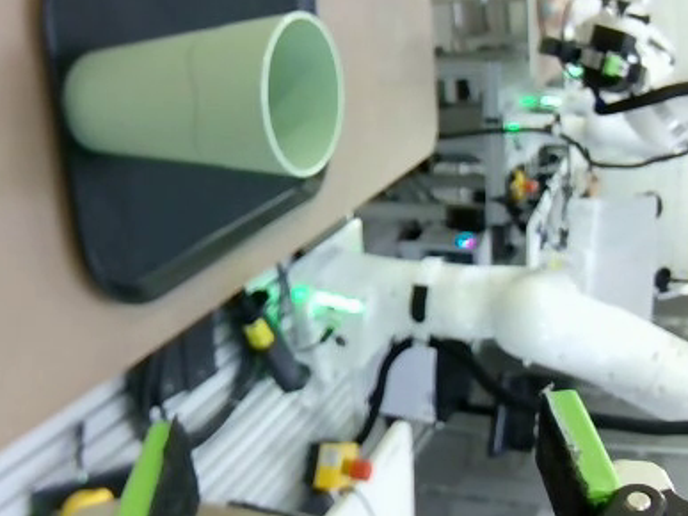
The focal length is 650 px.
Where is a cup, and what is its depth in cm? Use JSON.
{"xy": [239, 95], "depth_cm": 30.8}
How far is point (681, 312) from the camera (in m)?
4.524
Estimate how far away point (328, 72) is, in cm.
37.2
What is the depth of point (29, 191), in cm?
36.7
